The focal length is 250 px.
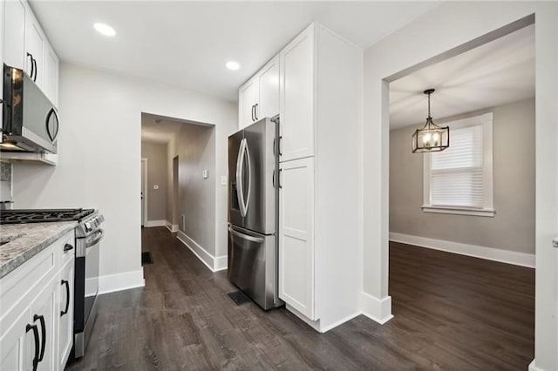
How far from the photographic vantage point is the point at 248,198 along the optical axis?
2520 millimetres

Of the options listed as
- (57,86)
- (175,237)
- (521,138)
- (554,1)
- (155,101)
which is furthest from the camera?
(175,237)

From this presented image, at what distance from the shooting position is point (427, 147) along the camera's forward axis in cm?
340

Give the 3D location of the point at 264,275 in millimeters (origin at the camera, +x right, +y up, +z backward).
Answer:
(-137, -862, -2340)

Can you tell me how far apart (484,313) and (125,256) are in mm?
3778

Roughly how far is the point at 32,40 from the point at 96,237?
5.16 feet

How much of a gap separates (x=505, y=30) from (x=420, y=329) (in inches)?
88.0

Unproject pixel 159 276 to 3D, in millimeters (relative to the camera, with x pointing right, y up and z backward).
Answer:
(-1566, -1190, -3201)

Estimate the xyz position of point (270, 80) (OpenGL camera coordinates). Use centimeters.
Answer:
(-9, 109, -255)

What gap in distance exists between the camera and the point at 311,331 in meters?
1.99

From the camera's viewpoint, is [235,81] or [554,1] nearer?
[554,1]

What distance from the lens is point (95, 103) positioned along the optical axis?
275 centimetres

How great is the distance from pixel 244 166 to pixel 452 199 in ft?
13.4

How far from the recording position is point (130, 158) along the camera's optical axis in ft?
9.63

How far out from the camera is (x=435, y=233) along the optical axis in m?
4.76

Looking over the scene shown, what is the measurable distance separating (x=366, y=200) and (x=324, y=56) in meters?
1.33

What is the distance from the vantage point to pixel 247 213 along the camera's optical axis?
8.34ft

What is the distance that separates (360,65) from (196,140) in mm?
3053

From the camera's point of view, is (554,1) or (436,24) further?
(436,24)

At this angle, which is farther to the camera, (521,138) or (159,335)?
(521,138)

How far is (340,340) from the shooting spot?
187 centimetres

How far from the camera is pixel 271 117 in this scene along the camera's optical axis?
2527 millimetres

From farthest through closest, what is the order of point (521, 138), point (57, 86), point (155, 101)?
point (521, 138)
point (155, 101)
point (57, 86)
